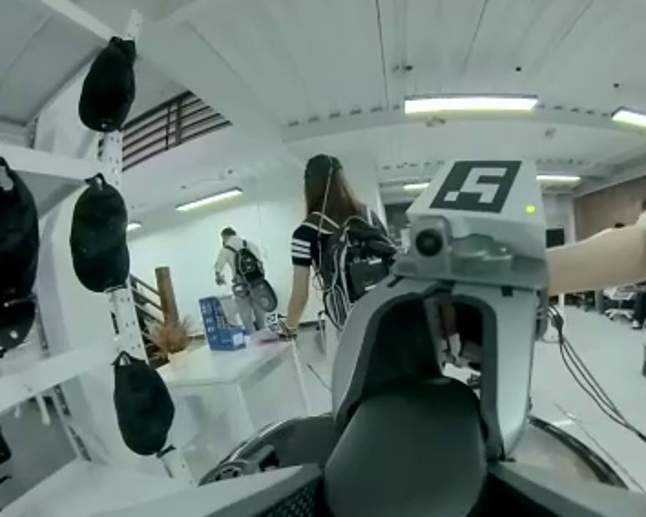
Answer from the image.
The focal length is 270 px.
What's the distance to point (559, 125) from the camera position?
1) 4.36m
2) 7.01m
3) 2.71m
3
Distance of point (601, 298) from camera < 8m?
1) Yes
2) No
1
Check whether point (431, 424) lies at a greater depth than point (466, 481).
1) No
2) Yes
2
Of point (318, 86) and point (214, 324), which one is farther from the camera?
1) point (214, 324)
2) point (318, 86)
2
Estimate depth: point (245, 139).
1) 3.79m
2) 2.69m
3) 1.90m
1
